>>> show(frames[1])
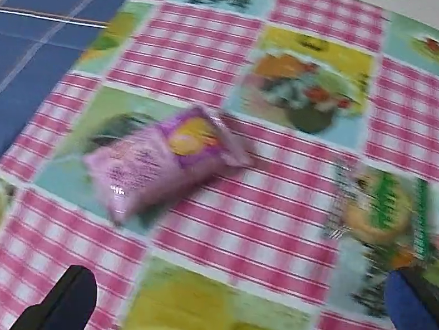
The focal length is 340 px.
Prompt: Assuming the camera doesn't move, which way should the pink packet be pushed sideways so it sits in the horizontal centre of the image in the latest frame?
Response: right

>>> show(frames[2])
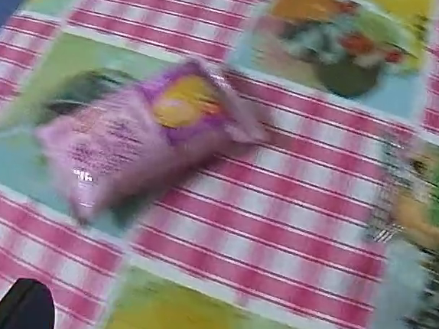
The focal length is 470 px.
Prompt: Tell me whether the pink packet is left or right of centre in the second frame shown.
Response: left

